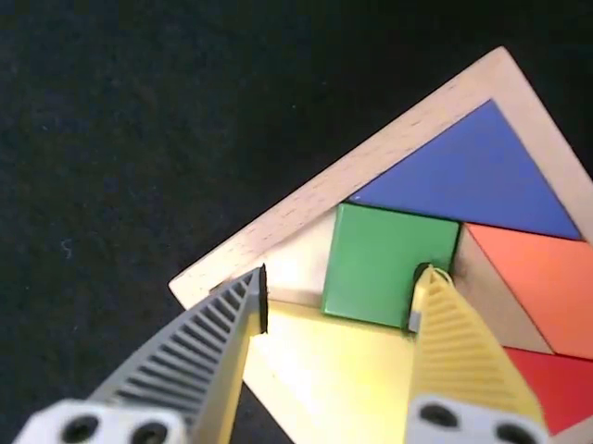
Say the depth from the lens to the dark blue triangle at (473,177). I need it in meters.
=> 0.119 meters
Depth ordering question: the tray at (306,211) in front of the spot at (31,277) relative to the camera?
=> yes
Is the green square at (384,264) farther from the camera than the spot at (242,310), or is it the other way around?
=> the green square at (384,264)
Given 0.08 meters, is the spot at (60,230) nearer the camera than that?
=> no
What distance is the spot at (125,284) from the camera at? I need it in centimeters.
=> 14.3 centimeters
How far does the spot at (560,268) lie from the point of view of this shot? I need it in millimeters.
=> 121 millimeters
